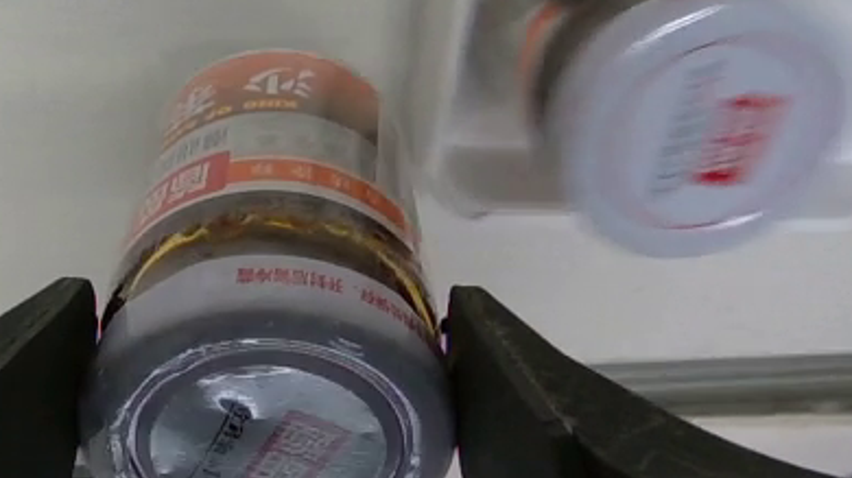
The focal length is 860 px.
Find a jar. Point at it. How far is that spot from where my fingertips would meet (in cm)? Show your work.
Where the fingertips would meet: at (269, 303), depth ≈ 14.9 cm
Jar: at (269, 411), depth ≈ 12.8 cm
Forward = object depth − fingertip depth = 12.8 − 14.9 = -2.1 cm
Right of the fingertips ≈ 0.1 cm
Down from the fingertips ≈ 1.4 cm
Straight-line distance = √(forward² + right² + down²) = √((-2.1)² + 0.1² + 1.4²) = 2.5 cm
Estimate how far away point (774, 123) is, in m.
0.18
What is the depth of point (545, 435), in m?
0.09
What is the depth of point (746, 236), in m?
0.19
